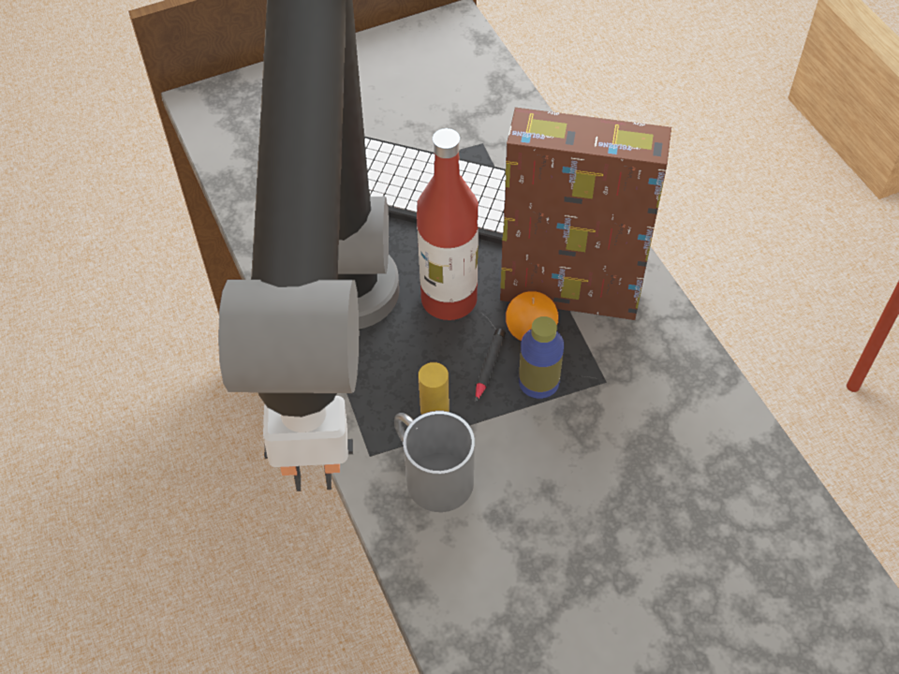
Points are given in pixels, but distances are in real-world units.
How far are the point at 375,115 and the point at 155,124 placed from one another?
126.5 centimetres

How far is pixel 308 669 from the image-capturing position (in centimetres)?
205.7

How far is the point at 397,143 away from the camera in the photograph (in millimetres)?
1704

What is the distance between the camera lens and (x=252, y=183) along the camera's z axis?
66.18 inches

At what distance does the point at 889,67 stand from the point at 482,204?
130.0 cm

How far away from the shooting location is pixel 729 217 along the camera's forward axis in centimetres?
265.4

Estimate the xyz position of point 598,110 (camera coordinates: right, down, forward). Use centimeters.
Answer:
(37.1, -56.2, 285.8)

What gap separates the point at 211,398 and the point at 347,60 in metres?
1.299

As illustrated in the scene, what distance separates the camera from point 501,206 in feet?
5.337

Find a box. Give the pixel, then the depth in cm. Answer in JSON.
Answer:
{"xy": [581, 209], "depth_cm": 137.3}

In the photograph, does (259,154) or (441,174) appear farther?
(441,174)

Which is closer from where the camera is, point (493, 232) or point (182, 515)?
point (493, 232)

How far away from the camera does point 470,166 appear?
1672 millimetres

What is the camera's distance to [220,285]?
2199mm

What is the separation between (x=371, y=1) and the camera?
183.2cm

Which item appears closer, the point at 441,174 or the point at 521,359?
the point at 441,174

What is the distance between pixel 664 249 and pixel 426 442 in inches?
53.49

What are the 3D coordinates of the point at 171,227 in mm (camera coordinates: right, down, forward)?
(-641, -254, 2656)
